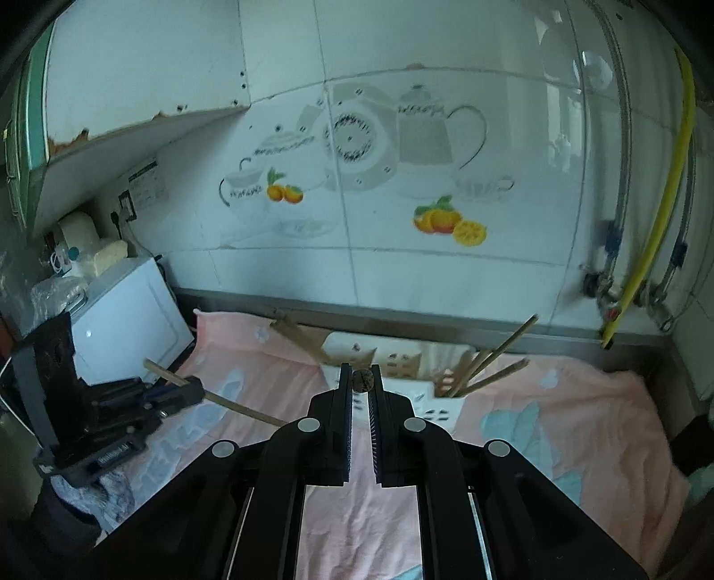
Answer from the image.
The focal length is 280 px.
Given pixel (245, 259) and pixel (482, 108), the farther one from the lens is pixel (245, 259).
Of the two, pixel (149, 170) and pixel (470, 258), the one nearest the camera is pixel (470, 258).
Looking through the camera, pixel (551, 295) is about 33.9 centimeters away.
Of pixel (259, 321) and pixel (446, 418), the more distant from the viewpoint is pixel (259, 321).
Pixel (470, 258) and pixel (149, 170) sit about 67.7 centimeters from each other.
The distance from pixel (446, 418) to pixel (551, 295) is 24.1 centimeters.
